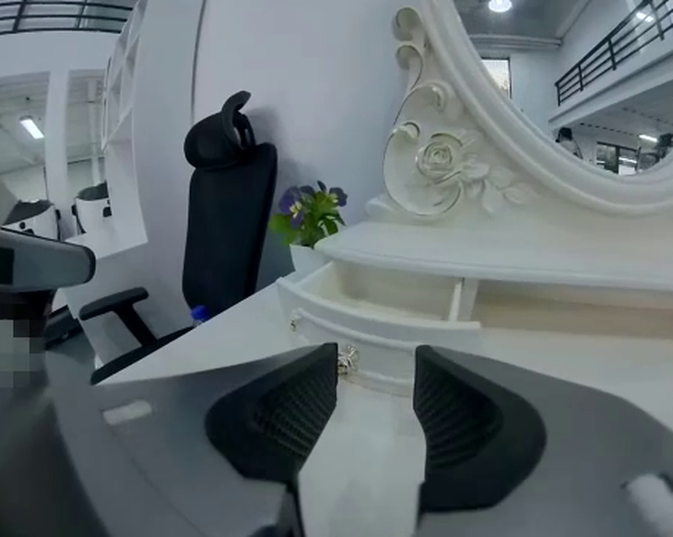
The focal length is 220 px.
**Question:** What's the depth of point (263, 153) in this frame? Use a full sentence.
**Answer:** The distance between the lens and point (263, 153) is 41.1 centimeters.

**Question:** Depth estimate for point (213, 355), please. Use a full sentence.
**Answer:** Point (213, 355) is at a depth of 23.0 centimeters.

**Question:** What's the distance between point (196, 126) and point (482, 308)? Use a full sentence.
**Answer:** Taking depth into account, point (196, 126) and point (482, 308) are 83.4 centimeters apart.

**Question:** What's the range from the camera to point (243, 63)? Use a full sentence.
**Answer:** The photo places point (243, 63) at a depth of 49.0 centimeters.

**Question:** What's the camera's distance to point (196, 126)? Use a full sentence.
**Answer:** The distance from the camera to point (196, 126) is 55.4 centimeters.

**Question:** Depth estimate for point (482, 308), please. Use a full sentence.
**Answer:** In this image, the depth of point (482, 308) is roughly 24.7 centimeters.

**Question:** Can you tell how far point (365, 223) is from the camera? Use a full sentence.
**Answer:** From the viewpoint of this photo, point (365, 223) is 33.5 centimeters away.

